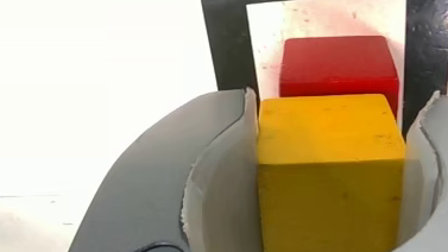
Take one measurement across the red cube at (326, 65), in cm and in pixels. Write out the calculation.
True size: about 4.2 cm
Endpoints: (283, 58), (397, 77)
Apparent size = sqrt((397 - 283)^2 + (77 - 58)^2) = 116 px
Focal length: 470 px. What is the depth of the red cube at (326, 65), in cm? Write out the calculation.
Distance = focal length * true size / apparent size = 470 * 4.2 / 116 = 17.0 cm
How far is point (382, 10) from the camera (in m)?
0.179
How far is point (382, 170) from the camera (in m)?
0.114
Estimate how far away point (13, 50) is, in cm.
20.6
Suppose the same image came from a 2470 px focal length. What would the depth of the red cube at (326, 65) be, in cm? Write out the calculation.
Distance = focal length * true size / apparent size = 2470 * 4.2 / 116 = 89.4 cm
